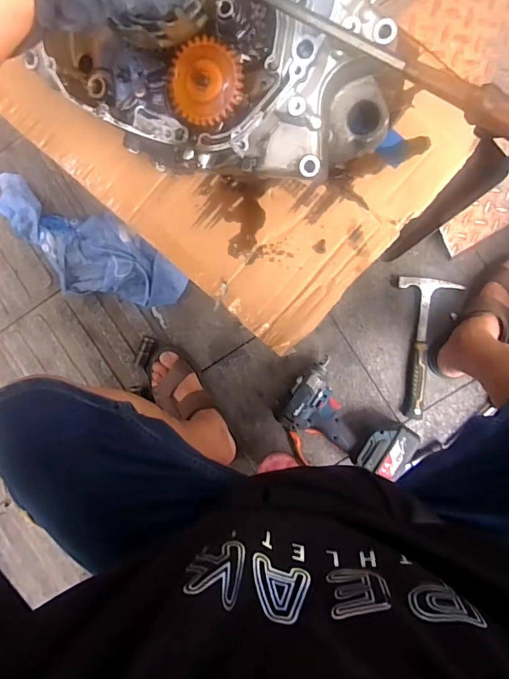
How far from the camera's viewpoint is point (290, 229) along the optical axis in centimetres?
50.9

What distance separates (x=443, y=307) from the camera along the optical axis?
2.740 ft

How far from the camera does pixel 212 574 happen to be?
254mm

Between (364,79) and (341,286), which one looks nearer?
(364,79)

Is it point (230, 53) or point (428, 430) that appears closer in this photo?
point (230, 53)

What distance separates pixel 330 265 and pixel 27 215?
623 millimetres

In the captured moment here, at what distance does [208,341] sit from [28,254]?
40.0cm

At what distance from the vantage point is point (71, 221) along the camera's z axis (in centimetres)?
83.6

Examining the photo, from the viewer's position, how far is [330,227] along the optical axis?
50.9cm

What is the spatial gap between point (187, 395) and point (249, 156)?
0.516 m

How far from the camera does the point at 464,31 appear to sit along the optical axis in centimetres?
69.7

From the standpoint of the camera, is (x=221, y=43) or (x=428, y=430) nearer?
(x=221, y=43)

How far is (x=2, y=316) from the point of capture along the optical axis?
2.912 feet

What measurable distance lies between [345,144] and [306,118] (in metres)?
0.077

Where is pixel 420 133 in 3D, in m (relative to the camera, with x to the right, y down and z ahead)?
(0.194, -0.241, 0.505)

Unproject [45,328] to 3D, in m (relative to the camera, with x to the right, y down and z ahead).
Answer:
(-0.429, -0.022, 0.890)

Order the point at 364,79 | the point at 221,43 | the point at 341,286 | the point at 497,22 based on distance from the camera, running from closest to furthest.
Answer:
the point at 221,43, the point at 364,79, the point at 341,286, the point at 497,22

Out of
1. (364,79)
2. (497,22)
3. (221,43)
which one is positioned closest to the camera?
(221,43)

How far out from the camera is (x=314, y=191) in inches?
19.96

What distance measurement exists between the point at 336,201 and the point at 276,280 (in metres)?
0.115

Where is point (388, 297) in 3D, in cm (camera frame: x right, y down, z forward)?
(25.9, -8.2, 83.8)

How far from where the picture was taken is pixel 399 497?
1.475 feet

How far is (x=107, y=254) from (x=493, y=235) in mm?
720
